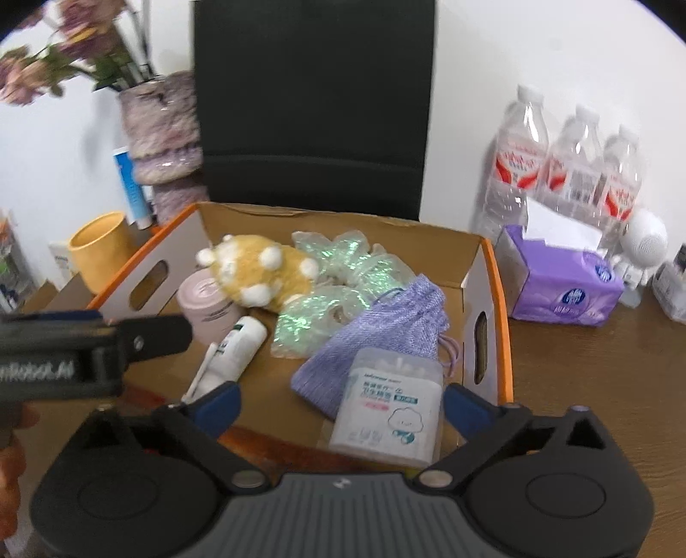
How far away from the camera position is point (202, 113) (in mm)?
280

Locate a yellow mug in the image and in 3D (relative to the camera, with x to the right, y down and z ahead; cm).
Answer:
[103,249], at (-29.4, -7.5, 30.6)

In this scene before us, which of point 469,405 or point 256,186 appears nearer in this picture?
point 469,405

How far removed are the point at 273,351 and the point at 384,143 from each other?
20.9 centimetres

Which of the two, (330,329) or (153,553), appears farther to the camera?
(330,329)

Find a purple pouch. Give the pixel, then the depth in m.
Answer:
(386,331), 0.245 m

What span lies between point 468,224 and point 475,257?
14.7cm

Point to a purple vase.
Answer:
[163, 142]

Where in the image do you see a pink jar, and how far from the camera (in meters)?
(206, 301), 0.251 meters

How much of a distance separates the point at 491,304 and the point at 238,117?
30.3 cm

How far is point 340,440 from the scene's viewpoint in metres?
0.174

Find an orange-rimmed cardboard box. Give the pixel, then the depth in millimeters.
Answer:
[500, 301], 216 millimeters

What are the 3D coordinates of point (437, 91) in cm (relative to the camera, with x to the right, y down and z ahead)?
(11.5, -26.4, 30.7)

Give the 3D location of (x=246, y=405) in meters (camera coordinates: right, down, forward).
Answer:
(-0.076, 0.076, 0.239)

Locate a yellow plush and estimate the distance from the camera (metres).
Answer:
(257, 271), 0.225 metres

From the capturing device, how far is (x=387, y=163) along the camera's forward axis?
0.905 ft

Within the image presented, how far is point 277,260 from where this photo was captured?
0.231 metres

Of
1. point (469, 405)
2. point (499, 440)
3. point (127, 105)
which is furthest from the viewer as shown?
point (127, 105)

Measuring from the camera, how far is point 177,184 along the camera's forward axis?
377mm

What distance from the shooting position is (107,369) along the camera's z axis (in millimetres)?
74

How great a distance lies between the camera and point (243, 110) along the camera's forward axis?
0.270 meters

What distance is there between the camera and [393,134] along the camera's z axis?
25.5 cm

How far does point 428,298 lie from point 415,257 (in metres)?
0.084
